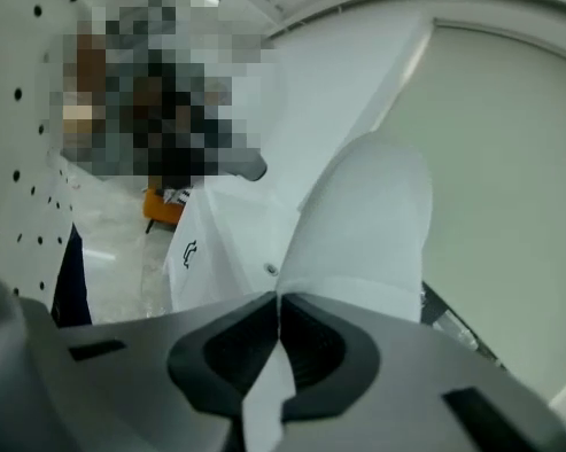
Tell me the distance between the surface at (248, 204) and the surface at (265, 215). [inches]
Answer: 4.5
the surface at (203, 258) or the surface at (160, 249) nearer to camera
Answer: surface at (203, 258)
Range to the surface at (327, 122)? [inches]
Answer: 33.7
Tell me if the surface at (152, 256) is nearer to the camera than 60 inches. (yes/no)
Answer: Yes.
Between the surface at (203, 258) and the surface at (160, 249), what's the distance? [inches]
Answer: 34.9
Depth to the surface at (145, 238), please. [inches]
Answer: 43.4
How far back from the lens is the surface at (265, 215)? [inches]
Answer: 33.2
